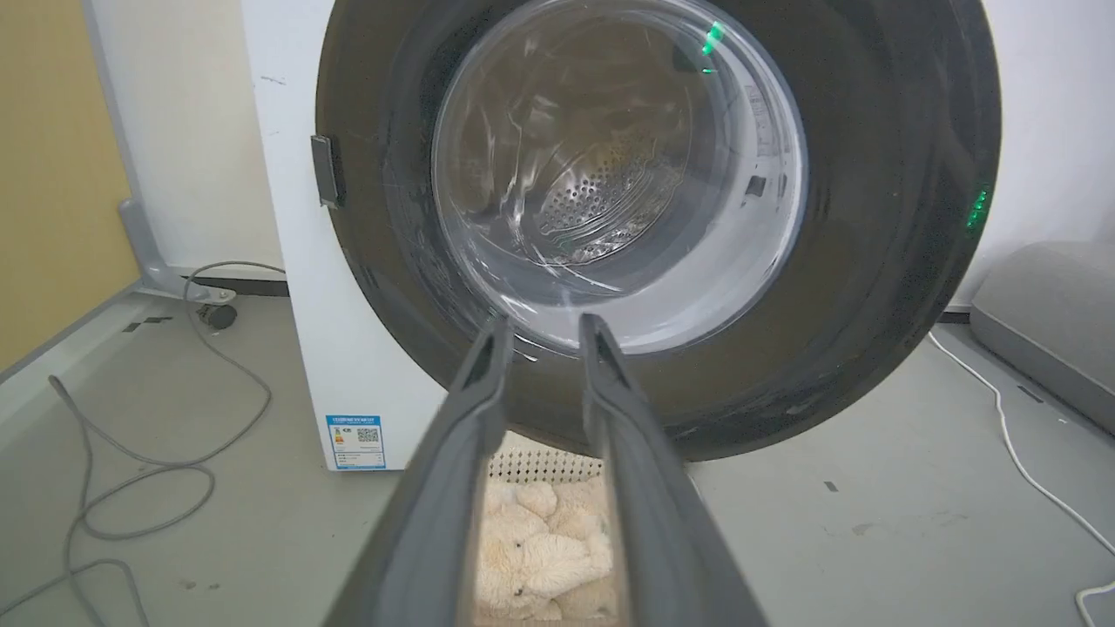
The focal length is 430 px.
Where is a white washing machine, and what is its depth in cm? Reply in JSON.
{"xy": [699, 168], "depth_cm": 47.8}
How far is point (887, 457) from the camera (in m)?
0.81
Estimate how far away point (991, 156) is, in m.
0.23
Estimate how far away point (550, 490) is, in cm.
52.4
